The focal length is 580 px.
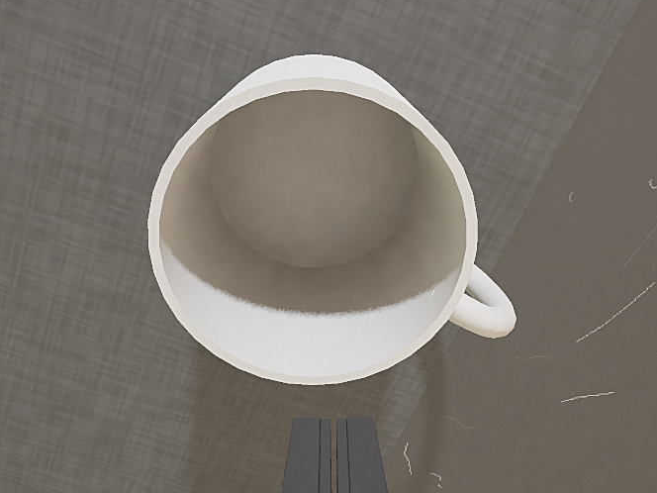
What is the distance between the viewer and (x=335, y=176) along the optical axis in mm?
238

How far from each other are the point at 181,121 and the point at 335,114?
0.204ft

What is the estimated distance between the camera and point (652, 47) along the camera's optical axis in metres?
0.226

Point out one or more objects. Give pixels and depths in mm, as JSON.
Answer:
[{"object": "mug", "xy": [319, 228], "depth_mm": 247}]

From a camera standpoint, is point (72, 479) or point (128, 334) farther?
point (72, 479)

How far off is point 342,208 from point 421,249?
47 millimetres

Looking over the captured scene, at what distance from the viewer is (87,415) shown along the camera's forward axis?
285 millimetres

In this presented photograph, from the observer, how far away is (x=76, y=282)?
0.847ft

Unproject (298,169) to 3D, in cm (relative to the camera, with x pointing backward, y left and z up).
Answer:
(-23.7, 1.2, 3.1)

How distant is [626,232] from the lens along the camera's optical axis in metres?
0.255

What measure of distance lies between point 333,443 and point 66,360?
136 millimetres

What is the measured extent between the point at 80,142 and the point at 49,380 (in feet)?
0.391

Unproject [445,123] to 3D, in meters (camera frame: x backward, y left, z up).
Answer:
(-0.235, -0.047, 0.050)

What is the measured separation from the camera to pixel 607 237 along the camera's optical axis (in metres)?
0.256

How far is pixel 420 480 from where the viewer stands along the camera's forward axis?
30.5 centimetres

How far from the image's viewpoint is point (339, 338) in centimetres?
19.7

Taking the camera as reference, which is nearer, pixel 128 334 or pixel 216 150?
pixel 216 150

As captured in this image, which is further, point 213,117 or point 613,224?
point 613,224
